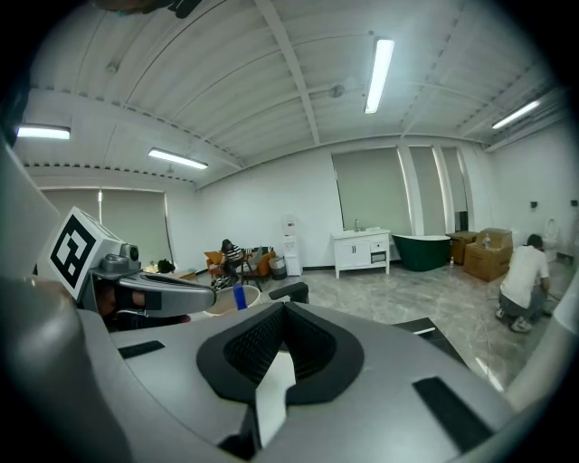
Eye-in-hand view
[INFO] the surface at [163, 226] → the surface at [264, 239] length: 2.7 m
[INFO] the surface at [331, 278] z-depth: 2.4 m
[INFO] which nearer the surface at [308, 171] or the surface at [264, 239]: the surface at [308, 171]
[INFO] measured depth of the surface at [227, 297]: 1.4 m
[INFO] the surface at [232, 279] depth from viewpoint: 2.5 m
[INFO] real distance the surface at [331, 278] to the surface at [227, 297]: 1.8 m
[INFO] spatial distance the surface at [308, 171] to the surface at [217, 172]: 2.4 m
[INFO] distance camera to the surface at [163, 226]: 2.9 m
